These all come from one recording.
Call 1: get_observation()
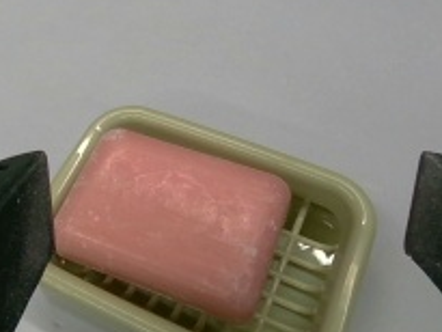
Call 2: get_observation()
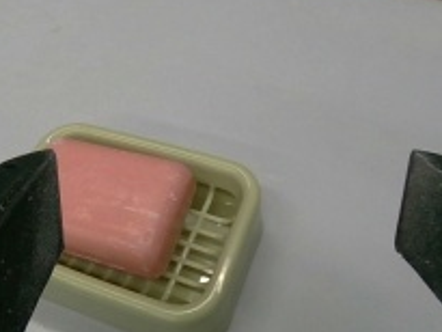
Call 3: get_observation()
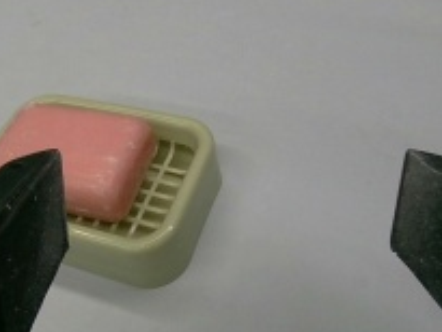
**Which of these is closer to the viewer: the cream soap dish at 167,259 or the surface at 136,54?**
The cream soap dish at 167,259.

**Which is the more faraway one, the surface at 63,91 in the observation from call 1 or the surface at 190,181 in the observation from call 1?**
The surface at 63,91 in the observation from call 1.

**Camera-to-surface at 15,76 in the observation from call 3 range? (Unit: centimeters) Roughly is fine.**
34 centimeters.

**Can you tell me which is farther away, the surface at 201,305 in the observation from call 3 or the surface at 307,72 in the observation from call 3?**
The surface at 307,72 in the observation from call 3.

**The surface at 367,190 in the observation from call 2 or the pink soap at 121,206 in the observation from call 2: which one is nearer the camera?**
The pink soap at 121,206 in the observation from call 2.

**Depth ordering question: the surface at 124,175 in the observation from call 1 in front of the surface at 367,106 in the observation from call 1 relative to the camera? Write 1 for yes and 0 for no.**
1

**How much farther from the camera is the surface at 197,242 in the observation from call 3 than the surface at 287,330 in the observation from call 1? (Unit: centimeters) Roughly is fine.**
7 centimeters.

